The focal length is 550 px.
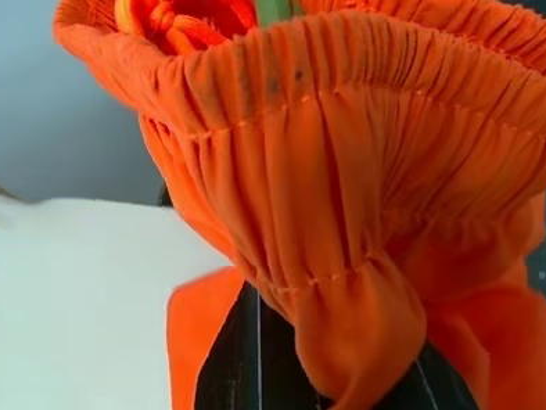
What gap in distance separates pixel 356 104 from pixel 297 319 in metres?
0.025

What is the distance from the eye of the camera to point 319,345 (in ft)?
0.201

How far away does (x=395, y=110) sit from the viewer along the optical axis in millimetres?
67

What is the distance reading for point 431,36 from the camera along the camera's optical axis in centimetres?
6.6

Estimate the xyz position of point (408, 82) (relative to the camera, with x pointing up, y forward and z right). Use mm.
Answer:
(15, 67, 16)

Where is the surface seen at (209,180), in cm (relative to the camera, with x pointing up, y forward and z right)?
(0.3, 6.4, -0.7)

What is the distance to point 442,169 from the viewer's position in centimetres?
7.4

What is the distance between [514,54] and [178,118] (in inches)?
2.05

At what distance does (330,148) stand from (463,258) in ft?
0.122

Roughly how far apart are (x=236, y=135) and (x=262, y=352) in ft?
0.082

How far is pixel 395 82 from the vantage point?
0.215ft

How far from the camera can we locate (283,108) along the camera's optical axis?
6.1 centimetres

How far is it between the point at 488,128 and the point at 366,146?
0.020m

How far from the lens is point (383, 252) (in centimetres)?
6.5

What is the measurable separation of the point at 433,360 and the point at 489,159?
0.029 meters

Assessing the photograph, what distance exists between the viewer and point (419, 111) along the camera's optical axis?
0.069 m

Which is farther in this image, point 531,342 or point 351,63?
point 531,342

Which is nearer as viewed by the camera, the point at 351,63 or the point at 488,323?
the point at 351,63

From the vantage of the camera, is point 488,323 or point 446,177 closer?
point 446,177

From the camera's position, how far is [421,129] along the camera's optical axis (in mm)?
71

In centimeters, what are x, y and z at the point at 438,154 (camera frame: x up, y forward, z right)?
(0.7, 7.3, 2.2)
